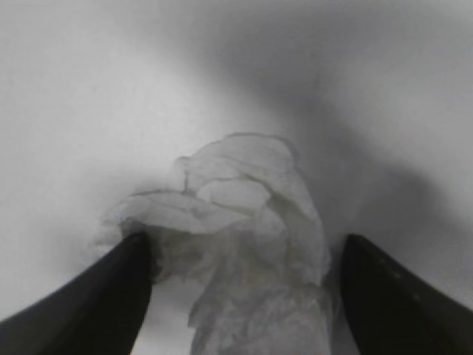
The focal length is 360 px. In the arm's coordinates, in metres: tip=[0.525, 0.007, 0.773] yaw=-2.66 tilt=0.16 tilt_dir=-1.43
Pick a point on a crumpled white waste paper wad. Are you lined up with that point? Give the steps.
Crumpled white waste paper wad: at (240, 195)
Going straight down, the gripper lands at: (243, 261)
Gap right in the image ≈ -0.002 m
Gap up in the image ≈ 0.026 m
Image right, in the arm's axes = (cos(yaw), sin(yaw)) = (cos(-2.66), sin(-2.66)) = (-0.886, -0.463)
Image up, in the arm's axes = (-sin(yaw), cos(yaw)) = (0.463, -0.886)
Move = gap right × image right + gap up × image up = -0.002 × (-0.886, -0.463) + 0.026 × (0.463, -0.886) = (0.014, -0.022) m
Goal = tip + move = (0.525, 0.007) + (0.014, -0.022) = (0.539, -0.015) m
Distance to move = √(0.014² + (-0.022)²) = 0.026 m
Lined up (within 0.02 m)? 0.026 ≥ 0.02, so no
